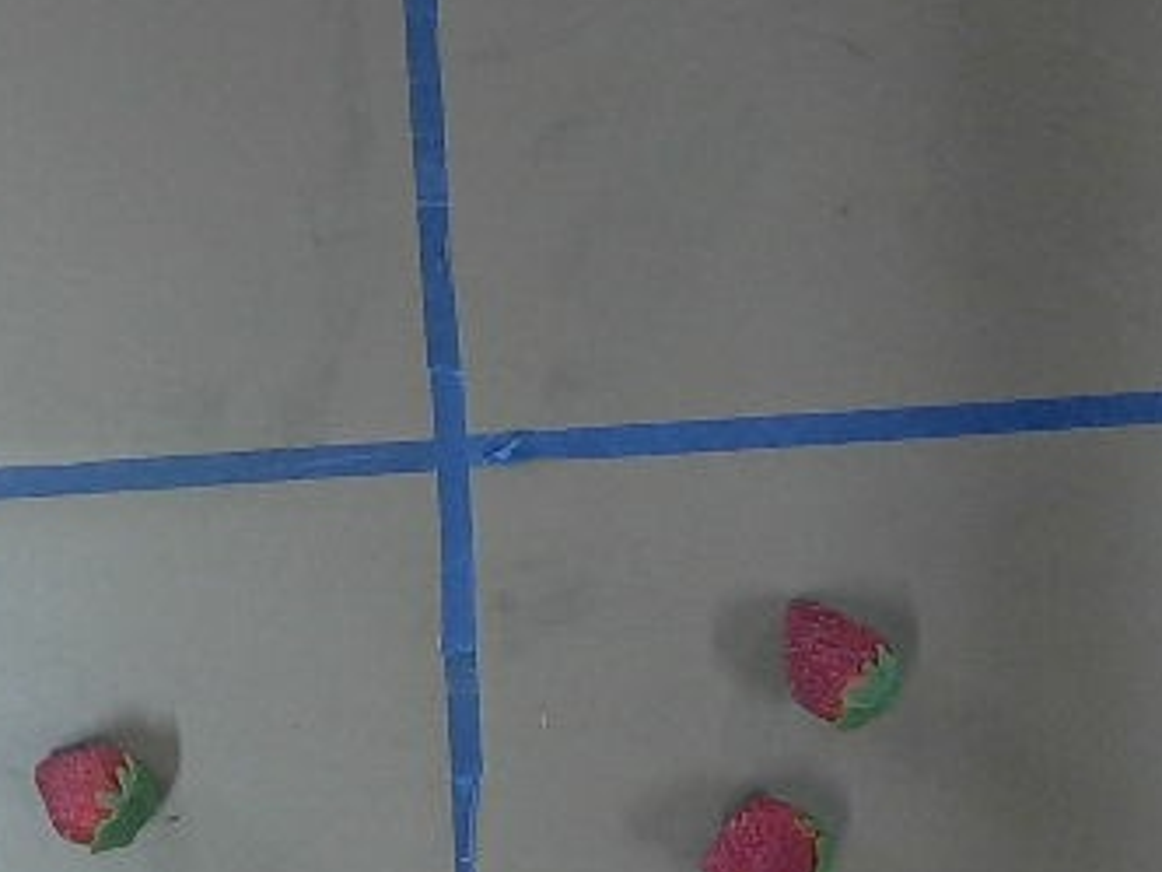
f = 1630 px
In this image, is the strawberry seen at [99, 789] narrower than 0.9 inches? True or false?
False.

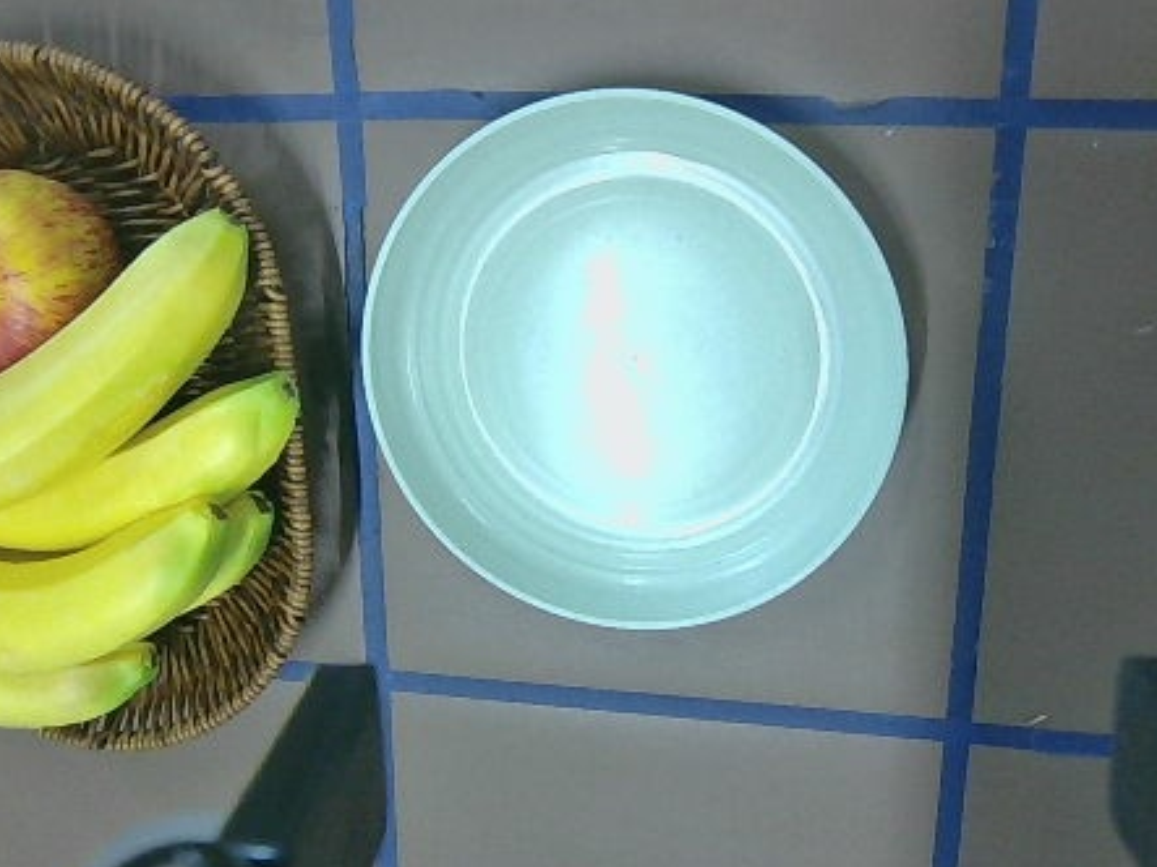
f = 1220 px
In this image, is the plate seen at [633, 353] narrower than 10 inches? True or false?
True.

